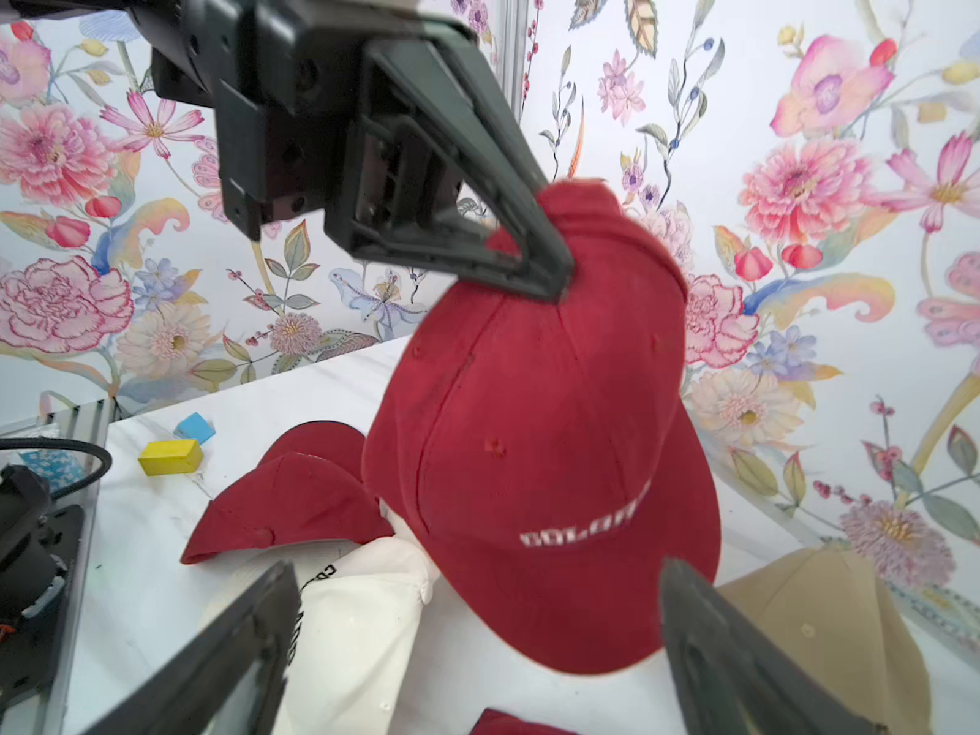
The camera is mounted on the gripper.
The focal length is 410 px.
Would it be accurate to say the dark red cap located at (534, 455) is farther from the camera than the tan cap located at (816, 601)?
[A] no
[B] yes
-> [A]
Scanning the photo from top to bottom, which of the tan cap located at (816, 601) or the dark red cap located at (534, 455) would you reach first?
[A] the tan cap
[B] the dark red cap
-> [B]
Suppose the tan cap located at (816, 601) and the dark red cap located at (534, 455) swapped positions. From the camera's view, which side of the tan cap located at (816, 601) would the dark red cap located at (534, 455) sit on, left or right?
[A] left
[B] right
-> [B]
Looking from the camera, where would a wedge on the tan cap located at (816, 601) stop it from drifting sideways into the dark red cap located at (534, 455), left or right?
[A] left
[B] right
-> [A]
